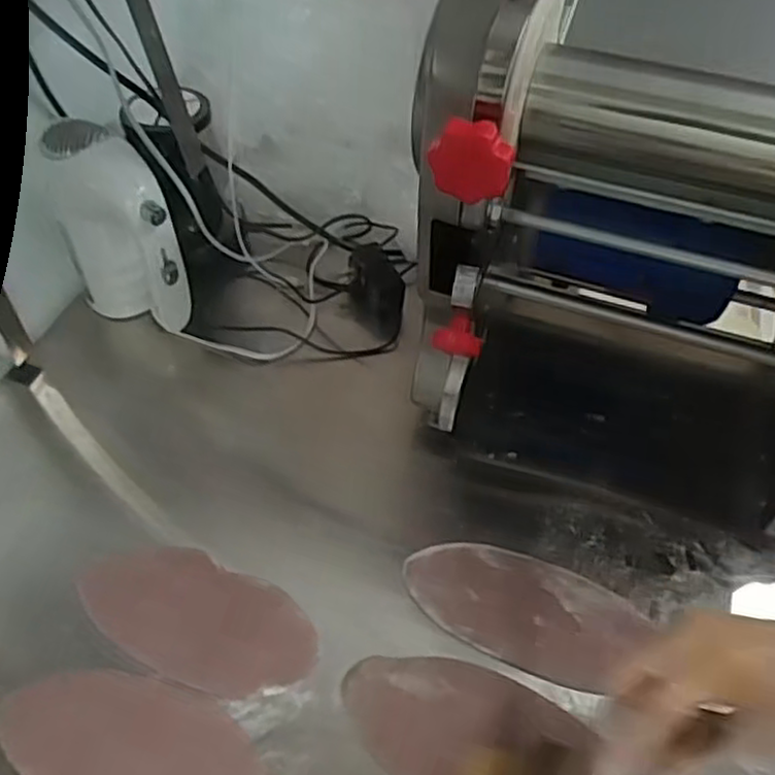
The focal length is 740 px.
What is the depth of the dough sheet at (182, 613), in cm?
53.2
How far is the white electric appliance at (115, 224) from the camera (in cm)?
67.8
